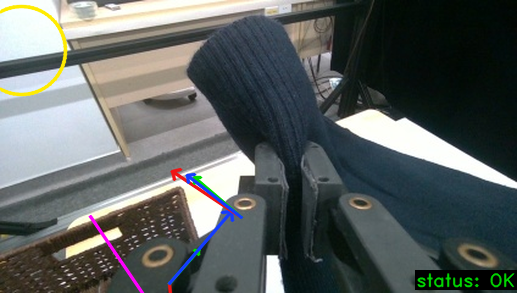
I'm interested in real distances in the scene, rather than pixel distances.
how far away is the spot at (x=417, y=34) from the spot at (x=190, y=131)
1.37 metres
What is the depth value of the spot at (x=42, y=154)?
1.25 metres
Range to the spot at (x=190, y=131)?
1.69 metres
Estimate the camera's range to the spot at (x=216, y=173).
0.58 metres
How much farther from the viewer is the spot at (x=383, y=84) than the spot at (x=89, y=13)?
0.62 metres
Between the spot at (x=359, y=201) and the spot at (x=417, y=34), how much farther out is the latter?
1.25 metres
